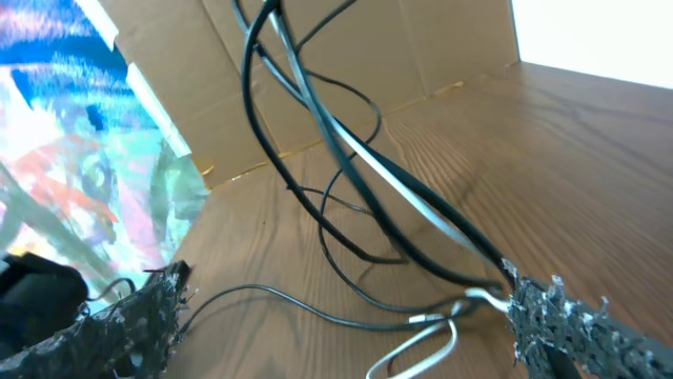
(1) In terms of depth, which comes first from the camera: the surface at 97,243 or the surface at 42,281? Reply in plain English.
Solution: the surface at 42,281
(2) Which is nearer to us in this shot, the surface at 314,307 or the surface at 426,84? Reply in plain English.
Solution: The closer one is the surface at 314,307.
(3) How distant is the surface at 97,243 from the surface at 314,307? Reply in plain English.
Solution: 89.0 cm or so.
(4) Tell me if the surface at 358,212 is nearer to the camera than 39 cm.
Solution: Nope.
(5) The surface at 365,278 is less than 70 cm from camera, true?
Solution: Yep.
